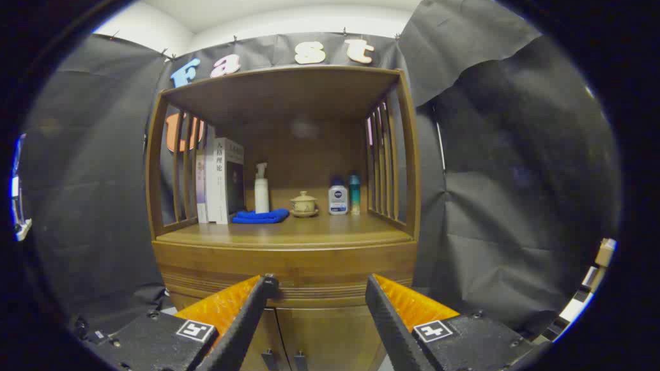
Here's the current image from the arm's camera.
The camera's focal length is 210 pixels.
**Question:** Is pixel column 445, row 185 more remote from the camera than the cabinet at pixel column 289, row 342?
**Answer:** yes

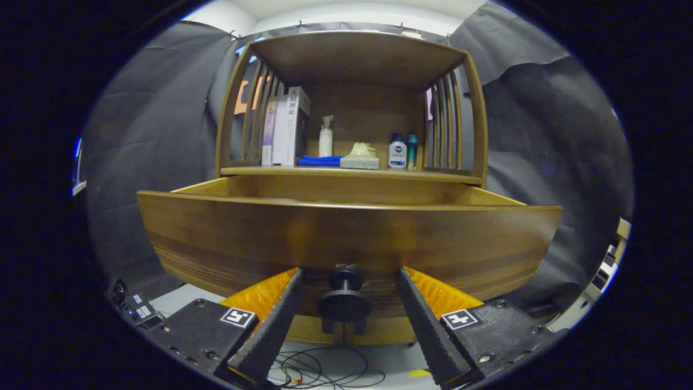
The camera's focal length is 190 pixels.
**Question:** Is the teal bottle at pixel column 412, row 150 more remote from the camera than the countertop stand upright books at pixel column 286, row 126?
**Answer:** yes

